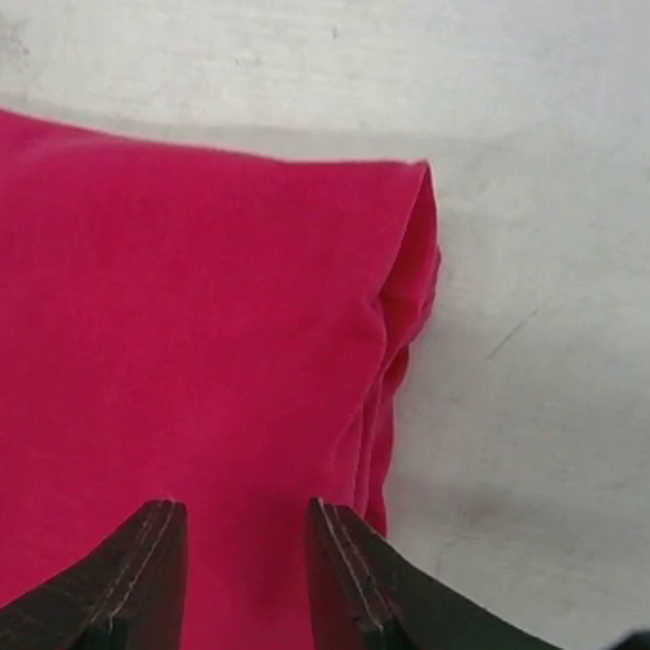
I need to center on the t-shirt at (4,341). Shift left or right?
left
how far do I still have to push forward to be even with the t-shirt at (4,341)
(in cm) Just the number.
6.7
